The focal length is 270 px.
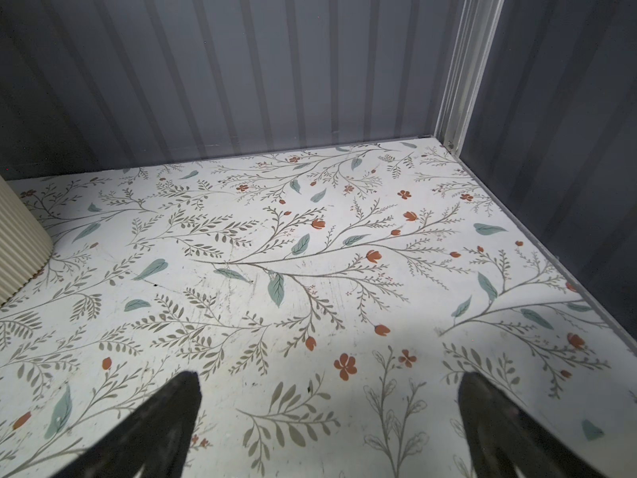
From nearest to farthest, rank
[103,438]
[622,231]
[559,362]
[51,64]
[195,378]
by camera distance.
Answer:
[103,438] < [195,378] < [559,362] < [622,231] < [51,64]

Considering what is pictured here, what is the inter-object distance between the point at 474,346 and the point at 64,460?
0.276 metres

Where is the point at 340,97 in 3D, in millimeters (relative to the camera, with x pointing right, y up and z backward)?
(36, 211, -421)

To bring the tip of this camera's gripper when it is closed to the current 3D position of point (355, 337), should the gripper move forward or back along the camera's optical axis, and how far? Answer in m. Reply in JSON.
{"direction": "forward", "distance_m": 0.114}

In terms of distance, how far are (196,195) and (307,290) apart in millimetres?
212

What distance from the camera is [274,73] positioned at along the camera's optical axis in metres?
0.390

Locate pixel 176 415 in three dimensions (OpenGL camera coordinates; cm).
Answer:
(-4.3, -5.0, -8.4)

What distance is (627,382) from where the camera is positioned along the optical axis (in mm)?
173

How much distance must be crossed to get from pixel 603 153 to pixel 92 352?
0.469m

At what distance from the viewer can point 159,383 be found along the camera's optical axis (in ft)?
0.649

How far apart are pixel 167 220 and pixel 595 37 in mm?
467

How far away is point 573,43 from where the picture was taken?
9.82 inches

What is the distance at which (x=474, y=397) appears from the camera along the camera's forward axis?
0.084 meters

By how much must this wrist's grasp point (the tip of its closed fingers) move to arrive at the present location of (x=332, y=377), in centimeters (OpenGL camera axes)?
(0.7, -4.3, -9.6)

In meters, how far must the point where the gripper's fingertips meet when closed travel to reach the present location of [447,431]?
0.121

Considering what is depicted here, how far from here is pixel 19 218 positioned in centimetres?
26.8

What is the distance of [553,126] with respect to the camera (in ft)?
0.922

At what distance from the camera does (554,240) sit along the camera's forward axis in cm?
30.0

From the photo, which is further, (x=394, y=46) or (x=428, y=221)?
(x=394, y=46)

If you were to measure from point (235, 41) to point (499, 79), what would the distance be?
361mm

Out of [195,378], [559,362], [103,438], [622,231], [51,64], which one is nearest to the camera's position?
[103,438]

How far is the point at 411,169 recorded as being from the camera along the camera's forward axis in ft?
1.209

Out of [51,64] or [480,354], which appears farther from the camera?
[51,64]

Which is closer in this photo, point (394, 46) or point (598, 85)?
point (598, 85)

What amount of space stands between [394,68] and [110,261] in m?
0.440

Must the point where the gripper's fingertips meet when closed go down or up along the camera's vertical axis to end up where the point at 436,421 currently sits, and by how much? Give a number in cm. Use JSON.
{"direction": "down", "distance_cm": 5.9}

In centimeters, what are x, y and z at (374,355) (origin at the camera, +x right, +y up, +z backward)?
(4.1, -8.1, -19.9)
